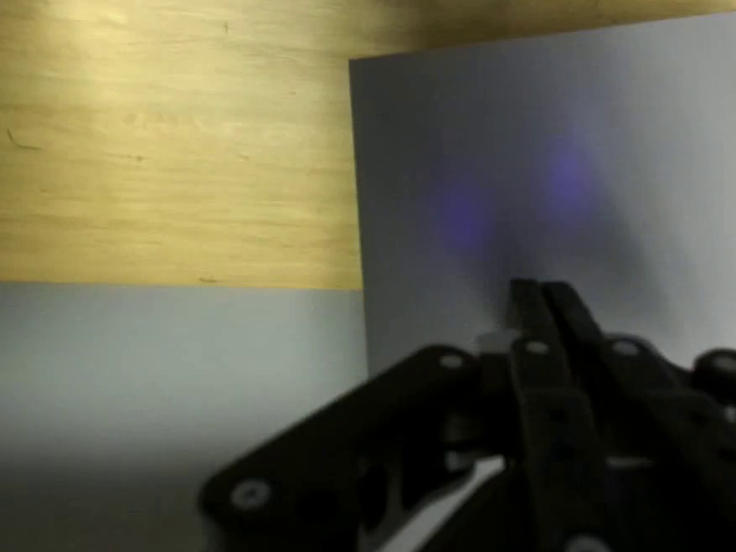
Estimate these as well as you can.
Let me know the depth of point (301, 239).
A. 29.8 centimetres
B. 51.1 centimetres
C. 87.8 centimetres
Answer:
C
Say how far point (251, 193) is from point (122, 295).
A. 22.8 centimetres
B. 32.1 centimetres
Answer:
B
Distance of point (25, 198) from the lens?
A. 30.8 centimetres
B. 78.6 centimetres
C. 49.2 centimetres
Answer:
B
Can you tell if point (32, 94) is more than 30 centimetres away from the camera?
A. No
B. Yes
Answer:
B
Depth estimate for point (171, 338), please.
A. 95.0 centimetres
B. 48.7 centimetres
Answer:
A
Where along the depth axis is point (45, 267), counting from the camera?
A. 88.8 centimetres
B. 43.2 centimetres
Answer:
A
